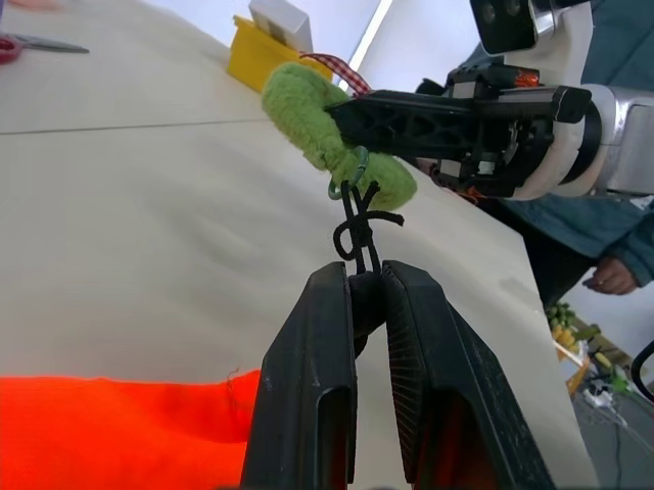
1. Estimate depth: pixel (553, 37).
approximately 7.3 in
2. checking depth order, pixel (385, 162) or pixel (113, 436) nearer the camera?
pixel (113, 436)
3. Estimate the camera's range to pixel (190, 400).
approximately 5.7 in
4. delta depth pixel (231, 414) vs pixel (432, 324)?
approximately 3.0 in
